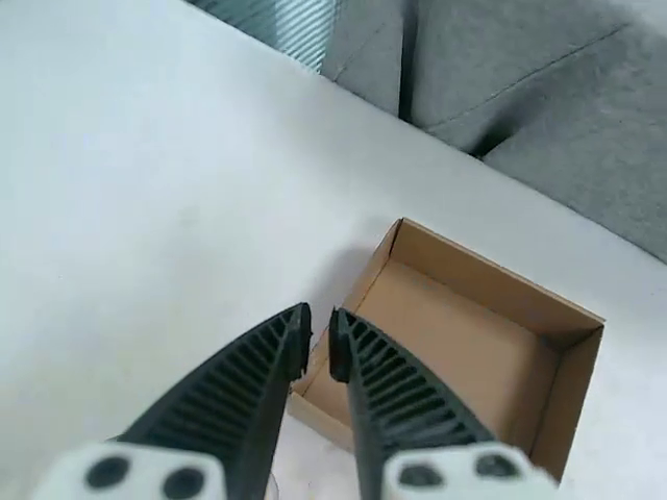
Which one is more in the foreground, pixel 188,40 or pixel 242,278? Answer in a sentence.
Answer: The closer one is pixel 242,278.
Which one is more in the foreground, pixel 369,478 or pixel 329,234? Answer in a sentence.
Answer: The closer one is pixel 369,478.
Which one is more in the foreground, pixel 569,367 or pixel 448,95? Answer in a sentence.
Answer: The closer one is pixel 569,367.
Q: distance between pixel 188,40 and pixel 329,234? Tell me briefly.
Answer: Straight line: 27.9 centimeters.
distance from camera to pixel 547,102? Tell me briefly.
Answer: 34.9 centimeters or so.
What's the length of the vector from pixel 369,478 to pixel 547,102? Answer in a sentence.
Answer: The distance is about 33.9 centimeters.
